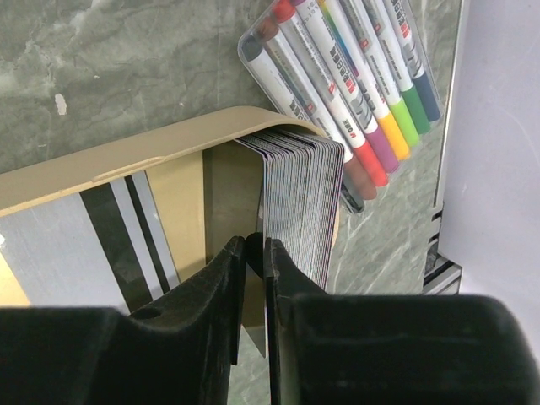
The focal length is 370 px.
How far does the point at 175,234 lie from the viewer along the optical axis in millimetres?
189

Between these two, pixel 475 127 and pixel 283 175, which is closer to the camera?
pixel 283 175

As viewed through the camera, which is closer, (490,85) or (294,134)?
(294,134)

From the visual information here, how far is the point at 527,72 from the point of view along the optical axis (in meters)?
0.287

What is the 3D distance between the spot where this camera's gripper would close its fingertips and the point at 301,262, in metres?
0.028

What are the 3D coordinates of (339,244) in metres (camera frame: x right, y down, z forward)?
(0.053, 0.032, 0.280)

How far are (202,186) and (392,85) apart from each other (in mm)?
133

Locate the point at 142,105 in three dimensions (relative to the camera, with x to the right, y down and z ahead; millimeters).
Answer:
(-57, -43, 161)

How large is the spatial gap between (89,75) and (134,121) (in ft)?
0.083

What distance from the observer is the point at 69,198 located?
0.154 metres

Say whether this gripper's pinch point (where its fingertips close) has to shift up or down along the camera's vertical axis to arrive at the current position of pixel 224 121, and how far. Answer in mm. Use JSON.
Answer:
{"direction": "up", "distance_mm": 54}

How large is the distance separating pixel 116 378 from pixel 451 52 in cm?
30.8

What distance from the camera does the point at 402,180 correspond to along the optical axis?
0.295 m

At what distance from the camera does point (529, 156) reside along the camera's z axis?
0.313 meters

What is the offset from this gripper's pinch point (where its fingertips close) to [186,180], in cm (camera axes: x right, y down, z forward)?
(-3.6, -2.9, 3.3)

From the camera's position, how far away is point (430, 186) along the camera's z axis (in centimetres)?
32.3

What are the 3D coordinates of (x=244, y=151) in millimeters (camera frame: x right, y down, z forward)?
(-10, -21, 149)

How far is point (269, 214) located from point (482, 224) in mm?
323

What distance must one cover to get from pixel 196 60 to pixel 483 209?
332 mm

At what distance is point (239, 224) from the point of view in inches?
6.45

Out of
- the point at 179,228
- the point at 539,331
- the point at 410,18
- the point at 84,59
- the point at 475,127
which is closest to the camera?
the point at 84,59

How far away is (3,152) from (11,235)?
0.111ft

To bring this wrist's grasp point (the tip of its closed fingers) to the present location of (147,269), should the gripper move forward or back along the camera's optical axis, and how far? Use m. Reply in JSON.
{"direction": "forward", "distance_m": 0.038}

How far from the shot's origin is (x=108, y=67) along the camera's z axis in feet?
0.486

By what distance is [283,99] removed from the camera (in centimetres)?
18.5

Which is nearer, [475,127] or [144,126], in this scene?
[144,126]

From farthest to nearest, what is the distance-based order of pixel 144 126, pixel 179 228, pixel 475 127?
1. pixel 475 127
2. pixel 179 228
3. pixel 144 126
